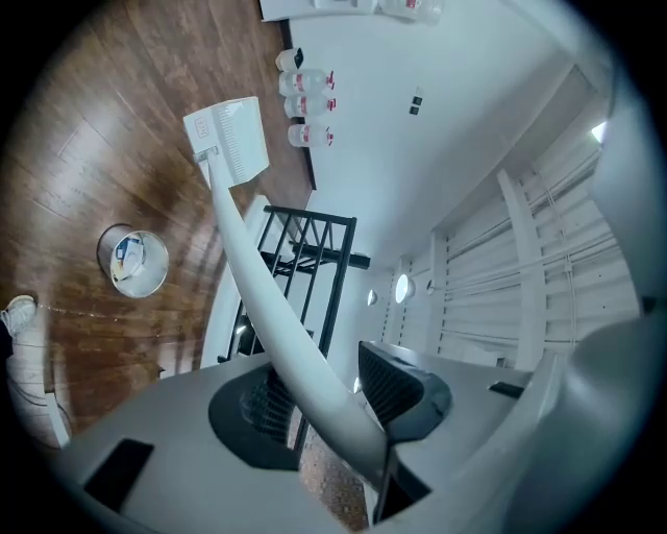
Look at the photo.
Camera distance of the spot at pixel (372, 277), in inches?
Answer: 222.9 inches
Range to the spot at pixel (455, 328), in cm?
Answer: 208.2 centimeters
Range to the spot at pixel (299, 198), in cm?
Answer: 243.2 centimeters
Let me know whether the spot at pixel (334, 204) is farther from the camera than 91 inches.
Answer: Yes
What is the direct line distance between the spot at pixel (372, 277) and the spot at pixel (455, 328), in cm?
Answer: 366.3 centimeters
